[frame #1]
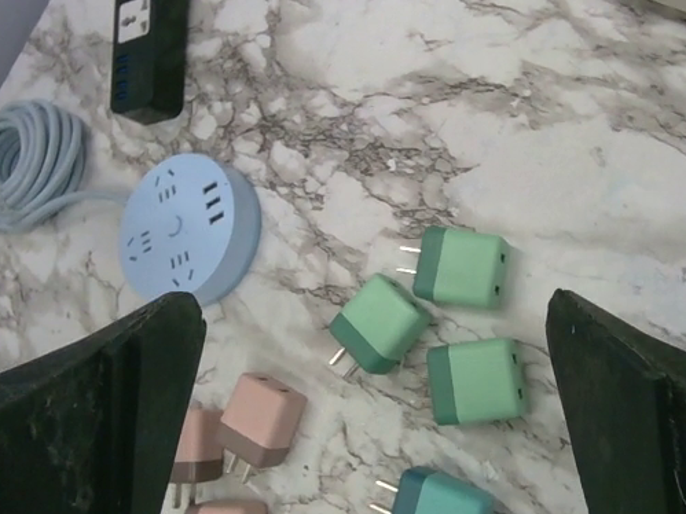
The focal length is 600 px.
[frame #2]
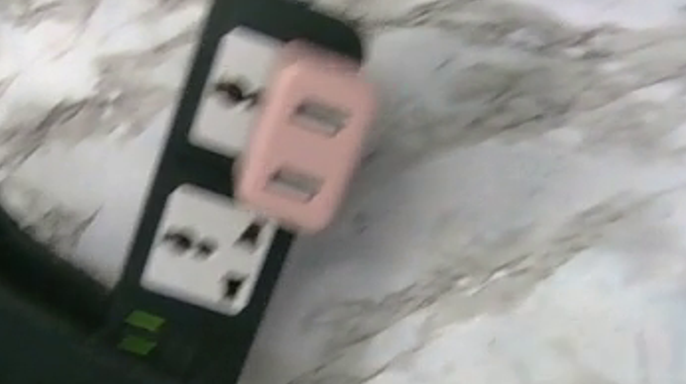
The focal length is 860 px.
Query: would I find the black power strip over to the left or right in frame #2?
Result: left
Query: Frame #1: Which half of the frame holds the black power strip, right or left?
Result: left
